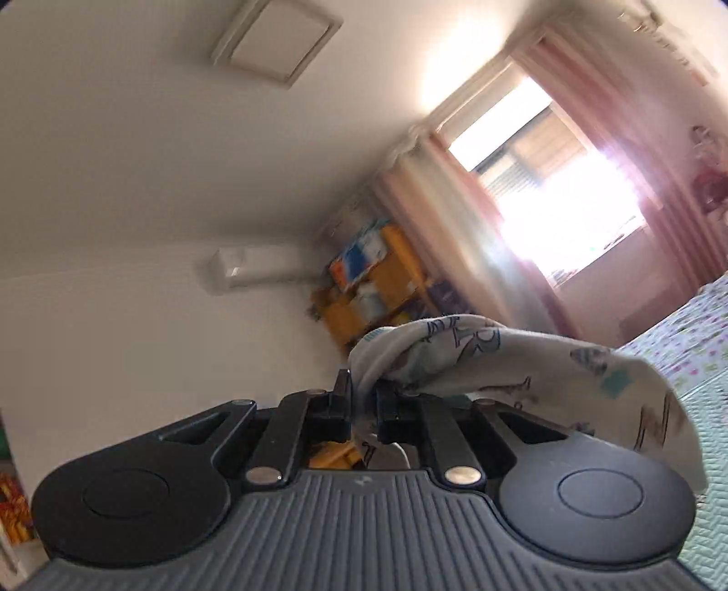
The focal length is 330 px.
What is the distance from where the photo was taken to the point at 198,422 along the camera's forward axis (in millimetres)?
76

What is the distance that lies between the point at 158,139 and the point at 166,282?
1.030m

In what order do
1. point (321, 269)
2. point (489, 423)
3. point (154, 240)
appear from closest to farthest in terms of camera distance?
point (489, 423), point (154, 240), point (321, 269)

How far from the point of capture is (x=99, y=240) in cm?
170.2

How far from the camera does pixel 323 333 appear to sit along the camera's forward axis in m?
2.861

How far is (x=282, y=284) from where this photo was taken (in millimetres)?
2896

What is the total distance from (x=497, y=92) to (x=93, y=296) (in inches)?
124.26

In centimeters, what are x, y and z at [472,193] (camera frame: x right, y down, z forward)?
(76.0, -71.1, 220.9)

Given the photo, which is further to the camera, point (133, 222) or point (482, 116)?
point (482, 116)

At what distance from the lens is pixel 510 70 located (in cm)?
198.8

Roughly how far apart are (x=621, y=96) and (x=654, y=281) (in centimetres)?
126.4

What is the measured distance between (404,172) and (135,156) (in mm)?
1860

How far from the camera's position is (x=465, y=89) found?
6.934 ft

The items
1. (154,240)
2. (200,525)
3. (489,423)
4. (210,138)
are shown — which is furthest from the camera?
(154,240)

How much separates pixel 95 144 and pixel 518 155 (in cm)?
275.8

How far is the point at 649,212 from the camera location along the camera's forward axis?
1527 mm

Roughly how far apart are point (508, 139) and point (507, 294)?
48.55 inches

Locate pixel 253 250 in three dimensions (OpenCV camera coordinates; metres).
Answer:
(-0.883, -0.367, 2.616)

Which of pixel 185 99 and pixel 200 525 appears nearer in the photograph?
pixel 200 525

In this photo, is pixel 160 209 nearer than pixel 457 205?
Yes

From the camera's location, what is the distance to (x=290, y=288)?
2876mm

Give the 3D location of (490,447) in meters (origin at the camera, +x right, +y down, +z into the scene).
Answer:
(0.030, 0.036, 0.071)

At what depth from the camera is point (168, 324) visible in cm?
193.1
